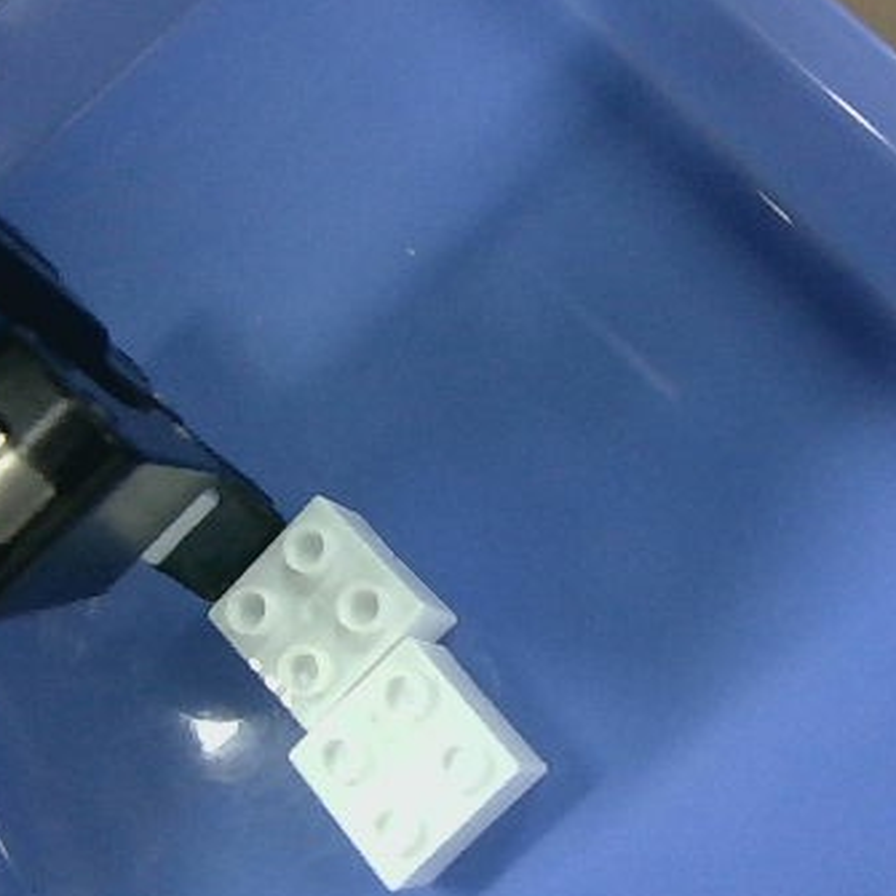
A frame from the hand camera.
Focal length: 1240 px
- estimated width of the block at pixel (410, 760): 35 mm
- depth at the block at pixel (410, 760): 220 mm
